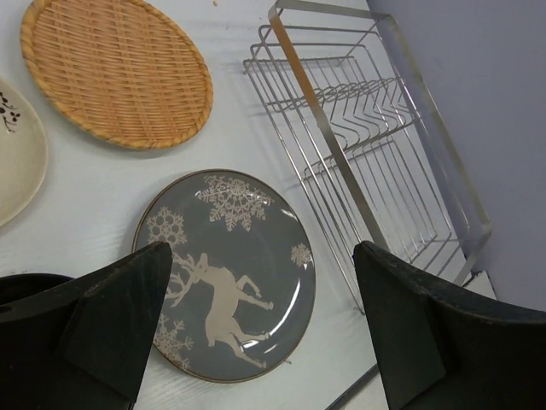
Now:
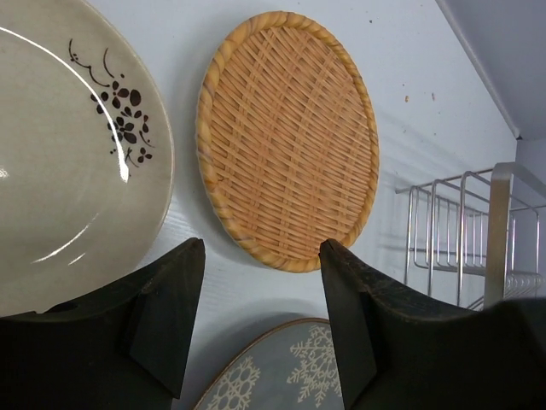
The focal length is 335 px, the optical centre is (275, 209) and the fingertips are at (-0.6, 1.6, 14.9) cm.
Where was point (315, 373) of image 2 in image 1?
[232, 209]
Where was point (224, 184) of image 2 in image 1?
[79, 112]
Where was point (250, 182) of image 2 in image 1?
[101, 106]
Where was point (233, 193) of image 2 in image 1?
[90, 115]
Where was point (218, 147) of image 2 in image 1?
[61, 92]
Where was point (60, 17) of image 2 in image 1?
out of view
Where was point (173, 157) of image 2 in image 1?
[32, 107]
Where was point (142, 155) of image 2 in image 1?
[14, 116]
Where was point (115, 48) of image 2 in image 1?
out of view
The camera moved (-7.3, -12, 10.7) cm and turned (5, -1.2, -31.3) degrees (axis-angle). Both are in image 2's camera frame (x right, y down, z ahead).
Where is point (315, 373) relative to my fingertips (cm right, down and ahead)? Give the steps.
Match in image 1: (232, 209)
Lens distortion: small
Corrected for the turn = (232, 209) rotated by (-5, 1.2, 31.3) degrees = (237, 216)
Shift in y = 216 - 373 = -157 px
Pixels from centre = 216 - 209 = 7 px
Depth = (focal length × move down - pixels from centre × move ahead) / shift = (335 × (-12) - 7 × 10.7) / (-157) = (-4020 - 74.9) / (-157) = -4094.9 / (-157) = 26.1 cm
Right of the camera = (x - centre x) × depth / focal length = (315 - 275) × 26.1 / 335 = 3.1 cm
Down from the camera = (y - centre y) × depth / focal length = (373 - 209) × 26.1 / 335 = 12.8 cm
Offset = (right, down, depth) - fingertips = (3.1, 12.8, 26.1) - (-0.6, 1.6, 14.9) = (3.7, 11.2, 11.2) cm
Between the fingers? no
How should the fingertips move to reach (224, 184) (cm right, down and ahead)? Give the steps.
Match in image 1: (79, 112)
Lens distortion: small
Corrected for the turn = (79, 112) rotated by (-5, 1.2, 31.3) degrees = (162, 61)
Shift in y = 61 - 184 = -123 px
Pixels from centre = 61 - 209 = -148 px
Depth = (focal length × move down - pixels from centre × move ahead) / shift = (335 × (-12) - (-148) × 10.7) / (-123) = (-4020 - (-1583.6)) / (-123) = -2436.4 / (-123) = 19.8 cm
Right of the camera = (x - centre x) × depth / focal length = (224 - 275) × 19.8 / 335 = -3.0 cm
Down from the camera = (y - centre y) × depth / focal length = (184 - 209) × 19.8 / 335 = -1.5 cm
Offset = (right, down, depth) - fingertips = (-3.0, -1.5, 19.8) - (-0.6, 1.6, 14.9) = (-2.4, -3.1, 4.9) cm
Between the fingers? no
